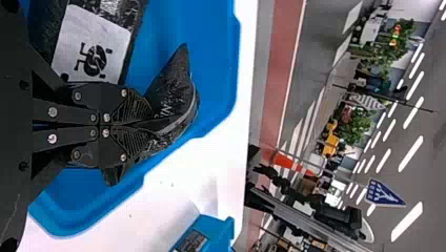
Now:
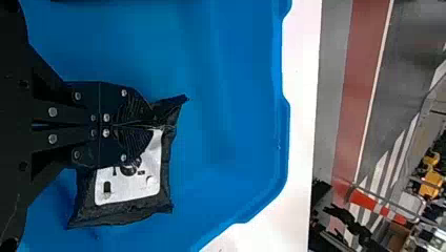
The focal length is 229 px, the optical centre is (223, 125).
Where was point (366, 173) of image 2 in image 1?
[286, 138]
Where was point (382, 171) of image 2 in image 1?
[297, 136]
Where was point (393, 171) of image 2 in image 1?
[306, 136]
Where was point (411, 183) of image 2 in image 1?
[318, 145]
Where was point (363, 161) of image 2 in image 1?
[284, 128]
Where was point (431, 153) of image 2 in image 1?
[332, 120]
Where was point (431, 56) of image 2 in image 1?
[334, 37]
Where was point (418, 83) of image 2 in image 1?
[324, 60]
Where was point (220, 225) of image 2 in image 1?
[181, 137]
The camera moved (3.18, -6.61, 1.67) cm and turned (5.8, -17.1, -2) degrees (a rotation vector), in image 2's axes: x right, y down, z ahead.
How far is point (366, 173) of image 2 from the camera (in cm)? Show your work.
Same point in image 1: (286, 138)
Lens distortion: small
Without the rotation = (286, 138) rotated by (-5.8, 17.1, 2) degrees = (369, 169)
Shift in y = 169 - 173 = -4 px, too small to triangulate
Depth ≈ 395.2 cm
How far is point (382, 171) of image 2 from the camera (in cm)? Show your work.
Same point in image 1: (297, 136)
Lens distortion: small
Without the rotation = (297, 136) rotated by (-5.8, 17.1, 2) degrees = (384, 168)
Shift in y = 168 - 171 = -3 px, too small to triangulate
Depth ≈ 472.2 cm
